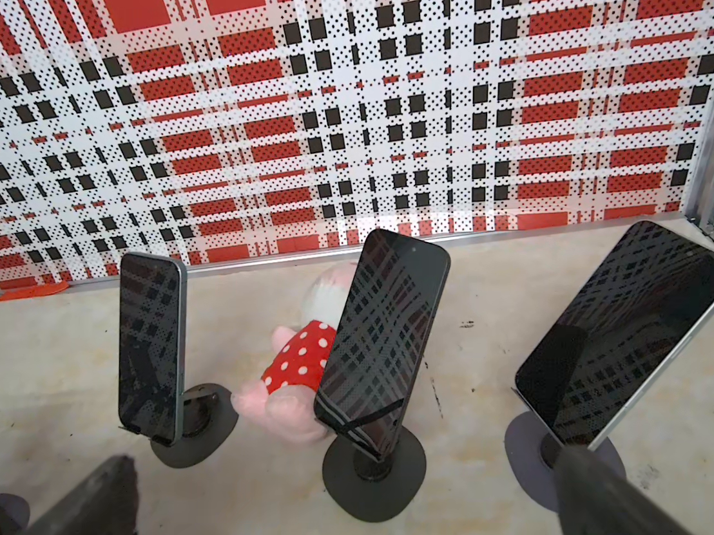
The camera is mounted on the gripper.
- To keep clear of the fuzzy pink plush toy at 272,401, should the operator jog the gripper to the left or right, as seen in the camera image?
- right
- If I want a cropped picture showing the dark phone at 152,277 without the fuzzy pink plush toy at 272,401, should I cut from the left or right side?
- right
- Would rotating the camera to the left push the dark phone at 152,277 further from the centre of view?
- no
